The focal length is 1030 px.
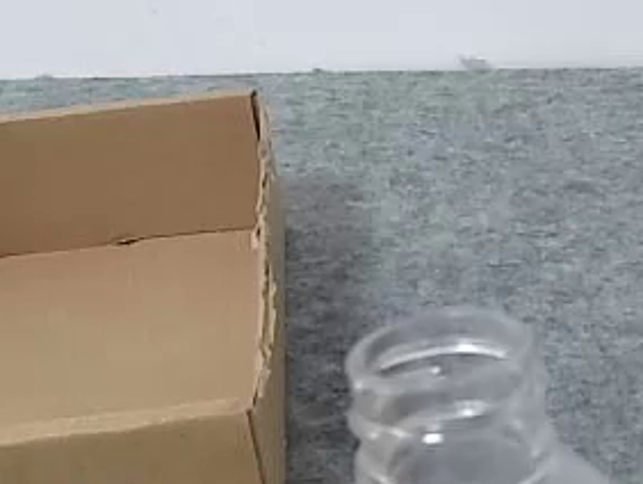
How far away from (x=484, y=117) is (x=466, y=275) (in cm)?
11.0

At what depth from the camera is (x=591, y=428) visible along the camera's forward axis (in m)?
0.277

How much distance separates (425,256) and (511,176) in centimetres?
6.0

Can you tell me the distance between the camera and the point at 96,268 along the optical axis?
1.218 feet

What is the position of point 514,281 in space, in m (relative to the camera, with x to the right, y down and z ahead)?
(0.063, 0.013, 0.336)

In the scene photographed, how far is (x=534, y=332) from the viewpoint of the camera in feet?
1.031

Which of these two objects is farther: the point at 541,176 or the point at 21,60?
the point at 21,60

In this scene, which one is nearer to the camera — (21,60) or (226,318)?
(226,318)

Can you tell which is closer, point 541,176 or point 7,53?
point 541,176

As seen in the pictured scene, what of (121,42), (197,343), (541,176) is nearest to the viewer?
(197,343)

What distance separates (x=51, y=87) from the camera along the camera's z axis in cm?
49.6

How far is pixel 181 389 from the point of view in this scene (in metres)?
0.314

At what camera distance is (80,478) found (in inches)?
9.33

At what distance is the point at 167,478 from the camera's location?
238 mm

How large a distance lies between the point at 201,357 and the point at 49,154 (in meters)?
0.089

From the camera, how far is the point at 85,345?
1.109ft

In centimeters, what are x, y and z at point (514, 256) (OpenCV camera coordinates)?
(6.5, 0.5, 34.7)

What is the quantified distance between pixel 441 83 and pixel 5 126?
7.29 inches

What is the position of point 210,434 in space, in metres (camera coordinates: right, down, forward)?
(-0.024, 0.042, 0.230)

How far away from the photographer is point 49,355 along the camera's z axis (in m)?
0.338

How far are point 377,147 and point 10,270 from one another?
0.467ft

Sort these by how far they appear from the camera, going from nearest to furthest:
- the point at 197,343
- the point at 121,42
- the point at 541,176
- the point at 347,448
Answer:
the point at 347,448 < the point at 197,343 < the point at 541,176 < the point at 121,42

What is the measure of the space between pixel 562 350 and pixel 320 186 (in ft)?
0.431
